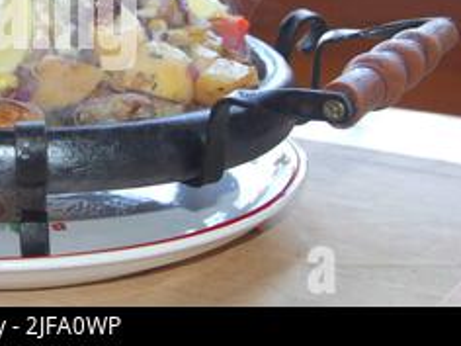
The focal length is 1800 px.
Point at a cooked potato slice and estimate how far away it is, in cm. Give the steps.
Location: (159, 73)
Edge pixels: (116, 73), (192, 79)
Apparent size = √((192 - 116)² + (79 - 73)²) = 76 px
True size ≈ 3.9 cm
Distance = focal length · true size / apparent size = 1800 · 3.9 / 76 = 92.4 cm
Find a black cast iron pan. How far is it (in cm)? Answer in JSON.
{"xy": [73, 147], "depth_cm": 85.9}
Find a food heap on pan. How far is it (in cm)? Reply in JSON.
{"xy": [26, 34], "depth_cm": 92.4}
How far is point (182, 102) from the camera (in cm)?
92.7
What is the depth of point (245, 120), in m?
0.89
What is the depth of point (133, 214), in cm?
93.9
